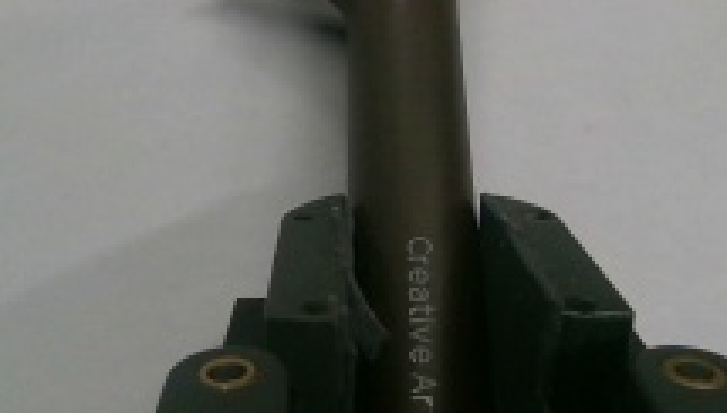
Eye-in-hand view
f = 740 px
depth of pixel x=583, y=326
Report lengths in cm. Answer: 7.3cm or so.
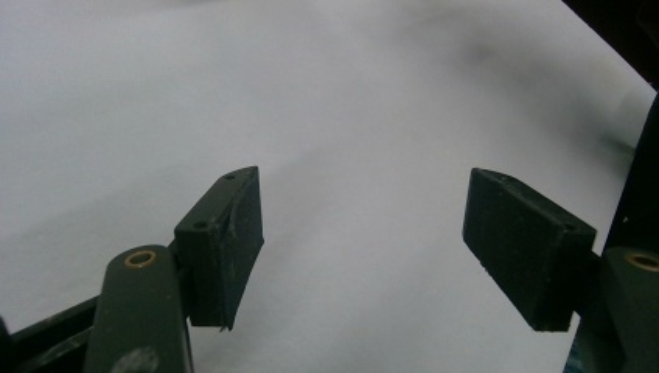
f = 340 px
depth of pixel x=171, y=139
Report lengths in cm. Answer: 15.6cm or so.
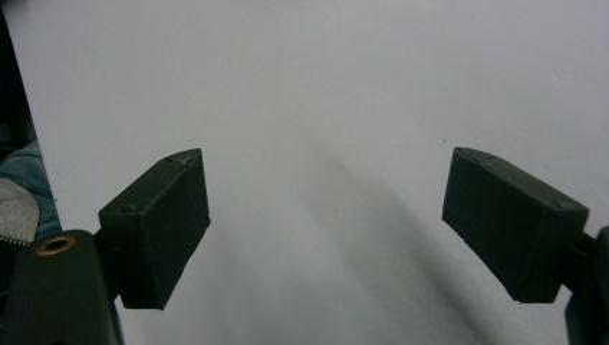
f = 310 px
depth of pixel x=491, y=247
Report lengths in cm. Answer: 8.0cm or so.
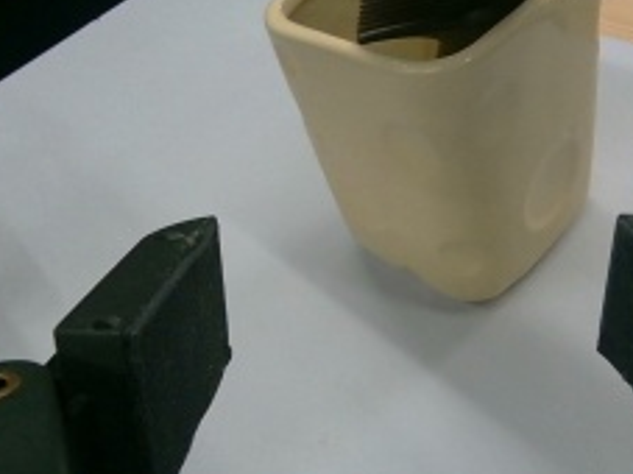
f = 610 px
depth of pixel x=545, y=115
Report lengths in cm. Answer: 17.6cm or so.
